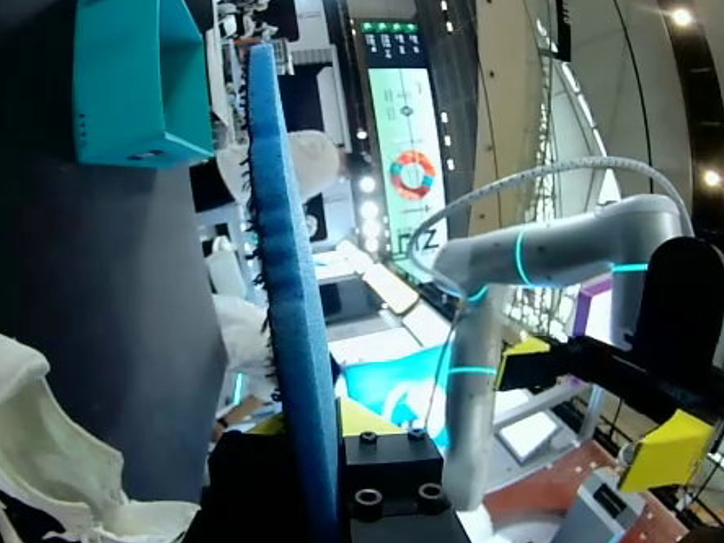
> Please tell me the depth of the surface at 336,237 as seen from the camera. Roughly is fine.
It's 279 inches away.
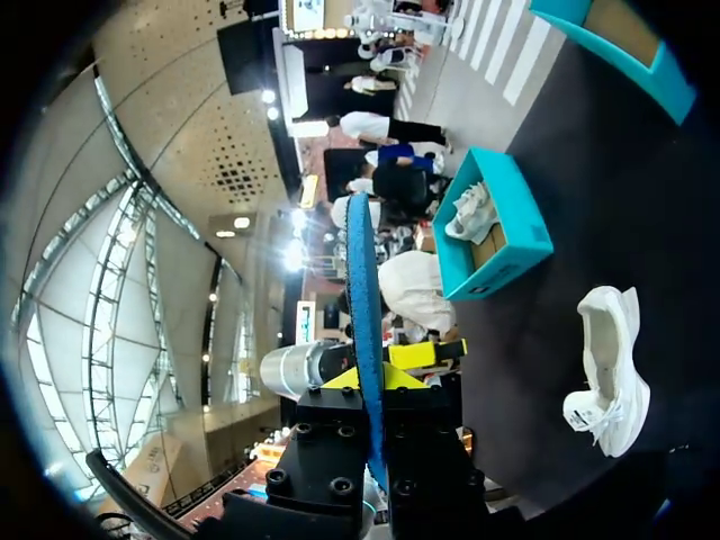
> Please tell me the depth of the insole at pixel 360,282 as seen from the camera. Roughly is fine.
It's 3 inches away.
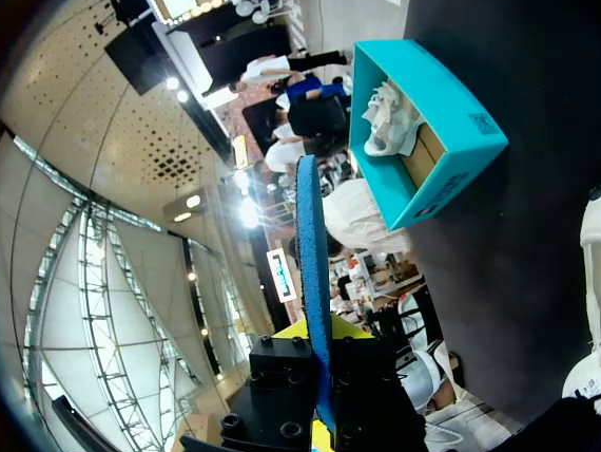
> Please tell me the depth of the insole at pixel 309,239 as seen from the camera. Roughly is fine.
It's 3 inches away.
